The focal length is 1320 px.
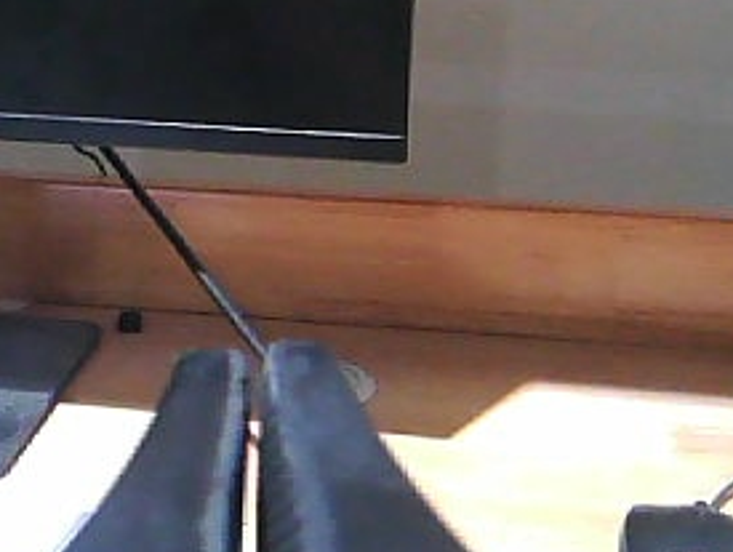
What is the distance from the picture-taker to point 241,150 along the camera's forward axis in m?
0.62

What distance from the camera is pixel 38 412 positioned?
0.69 m

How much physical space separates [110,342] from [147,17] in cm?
25.1

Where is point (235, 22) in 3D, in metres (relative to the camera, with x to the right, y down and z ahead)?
(-0.061, -0.120, 0.605)

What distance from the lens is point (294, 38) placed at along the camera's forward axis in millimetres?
606

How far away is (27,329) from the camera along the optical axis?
2.572 feet

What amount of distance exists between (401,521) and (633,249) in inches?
29.19

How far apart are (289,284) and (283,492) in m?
0.74

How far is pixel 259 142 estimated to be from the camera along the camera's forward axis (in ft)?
2.03

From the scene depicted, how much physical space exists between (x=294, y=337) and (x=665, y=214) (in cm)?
23.3

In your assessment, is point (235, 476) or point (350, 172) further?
point (350, 172)

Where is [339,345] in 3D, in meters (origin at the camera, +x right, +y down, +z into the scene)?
(-0.016, 0.042, 0.808)

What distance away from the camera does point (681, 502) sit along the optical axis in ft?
2.17

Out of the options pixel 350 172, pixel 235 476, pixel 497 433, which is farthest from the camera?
pixel 350 172

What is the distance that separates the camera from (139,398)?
2.382ft

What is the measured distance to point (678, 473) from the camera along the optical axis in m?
0.69

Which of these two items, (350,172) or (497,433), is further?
(350,172)

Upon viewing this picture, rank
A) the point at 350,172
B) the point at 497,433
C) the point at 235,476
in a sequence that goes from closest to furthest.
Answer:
the point at 235,476 < the point at 497,433 < the point at 350,172

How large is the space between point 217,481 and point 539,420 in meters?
0.65

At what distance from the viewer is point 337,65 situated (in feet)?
2.00

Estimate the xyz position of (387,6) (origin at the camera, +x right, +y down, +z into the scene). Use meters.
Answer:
(0.011, -0.125, 0.600)

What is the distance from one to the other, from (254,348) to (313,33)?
0.658ft
